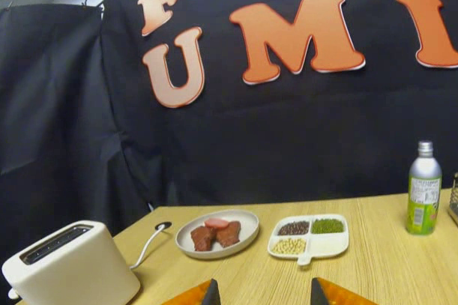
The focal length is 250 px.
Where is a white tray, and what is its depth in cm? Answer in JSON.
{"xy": [326, 245], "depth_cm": 43.4}
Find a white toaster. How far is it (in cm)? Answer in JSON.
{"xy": [69, 275], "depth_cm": 23.9}
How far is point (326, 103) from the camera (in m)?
0.65
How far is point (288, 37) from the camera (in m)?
0.59
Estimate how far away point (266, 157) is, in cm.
80.2
